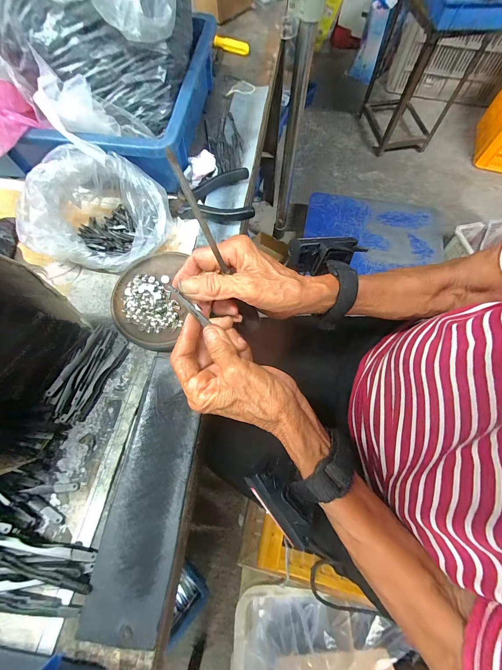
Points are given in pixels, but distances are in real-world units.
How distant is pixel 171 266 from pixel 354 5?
7.237 feet

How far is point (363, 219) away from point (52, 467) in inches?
44.13

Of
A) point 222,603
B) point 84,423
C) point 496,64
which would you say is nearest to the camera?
point 84,423

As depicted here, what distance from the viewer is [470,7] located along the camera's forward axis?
79.3 cm

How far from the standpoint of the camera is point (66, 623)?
0.209 metres

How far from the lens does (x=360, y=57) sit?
1.475 metres

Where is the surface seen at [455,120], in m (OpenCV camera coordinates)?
(1.040, -1.089, 1.379)

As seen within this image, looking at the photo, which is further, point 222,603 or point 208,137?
point 222,603

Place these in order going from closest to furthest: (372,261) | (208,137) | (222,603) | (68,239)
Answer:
1. (68,239)
2. (208,137)
3. (222,603)
4. (372,261)

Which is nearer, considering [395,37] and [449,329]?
[449,329]

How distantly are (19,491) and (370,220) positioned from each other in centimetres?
116.0

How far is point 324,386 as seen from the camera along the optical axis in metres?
0.402

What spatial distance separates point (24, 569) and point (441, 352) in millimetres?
380

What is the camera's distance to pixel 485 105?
137.1 cm

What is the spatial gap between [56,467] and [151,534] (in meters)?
0.111

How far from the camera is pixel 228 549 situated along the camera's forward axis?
75.0 cm

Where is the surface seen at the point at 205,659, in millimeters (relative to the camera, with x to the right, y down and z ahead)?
(-109, 774, 649)

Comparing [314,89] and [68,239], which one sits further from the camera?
[314,89]

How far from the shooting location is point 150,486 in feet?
0.756

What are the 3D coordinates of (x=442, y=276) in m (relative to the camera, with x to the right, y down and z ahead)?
(0.196, -0.060, 0.279)

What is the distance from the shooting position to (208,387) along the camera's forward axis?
0.214 metres

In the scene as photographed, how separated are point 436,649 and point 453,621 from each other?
23 mm

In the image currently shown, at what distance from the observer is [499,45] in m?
1.220
